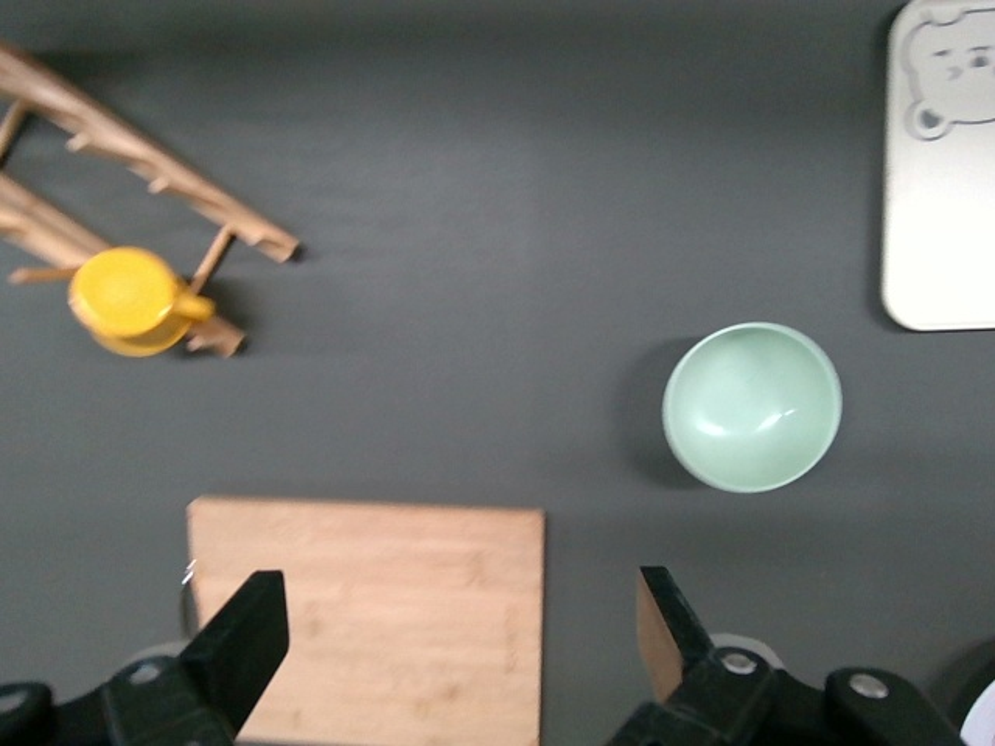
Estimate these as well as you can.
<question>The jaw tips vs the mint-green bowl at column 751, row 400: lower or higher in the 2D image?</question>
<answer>lower</answer>
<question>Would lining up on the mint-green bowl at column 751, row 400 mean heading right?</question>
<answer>yes</answer>
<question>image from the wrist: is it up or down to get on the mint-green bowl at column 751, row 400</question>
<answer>up</answer>
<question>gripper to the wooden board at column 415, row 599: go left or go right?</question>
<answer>left</answer>
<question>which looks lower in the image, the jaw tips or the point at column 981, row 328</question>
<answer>the jaw tips</answer>
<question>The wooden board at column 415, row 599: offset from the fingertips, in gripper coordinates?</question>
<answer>left 7.0 cm, down 17.5 cm and forward 37.7 cm</answer>
